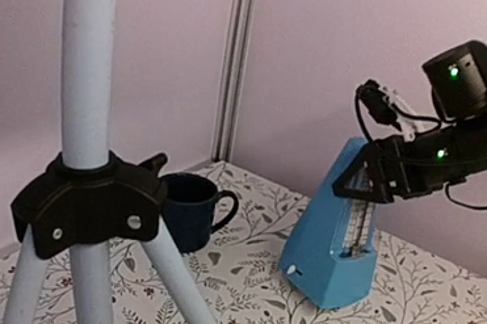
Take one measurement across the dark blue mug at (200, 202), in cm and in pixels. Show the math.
True size ≈ 10.3 cm
Endpoints: (199, 176), (202, 247)
Apparent size = √((202 − 199)² + (247 − 176)²) = 71 px
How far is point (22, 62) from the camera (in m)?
0.486
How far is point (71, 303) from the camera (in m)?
0.498
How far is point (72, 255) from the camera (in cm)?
18.5
